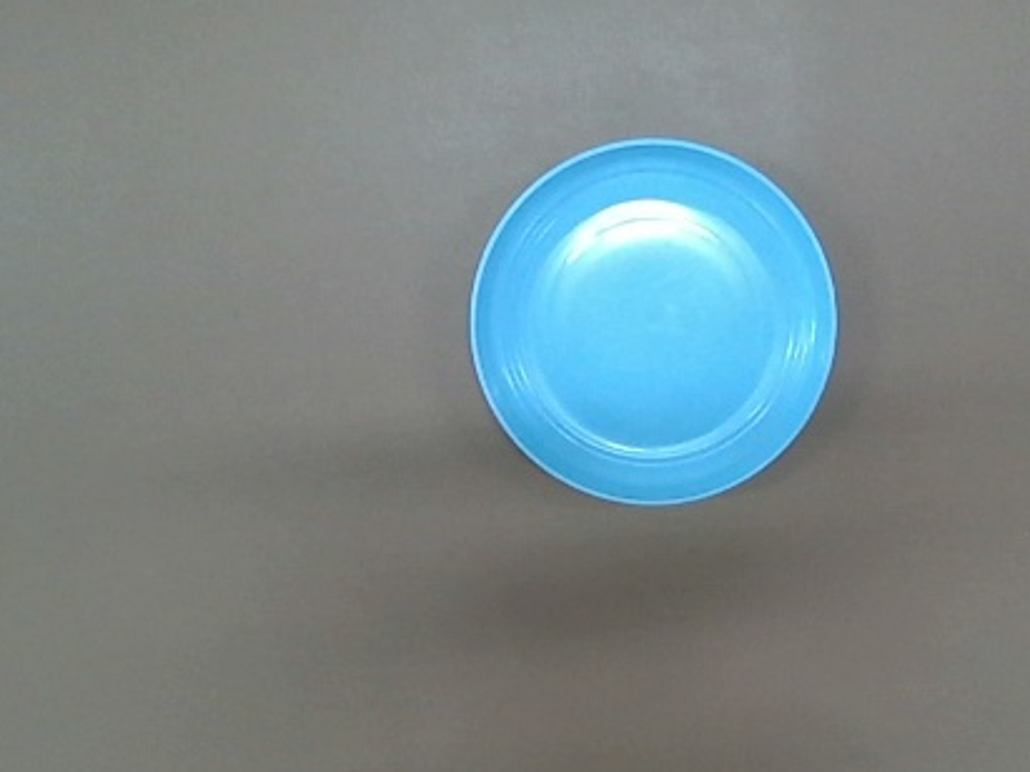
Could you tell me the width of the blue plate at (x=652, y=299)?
around 198 millimetres

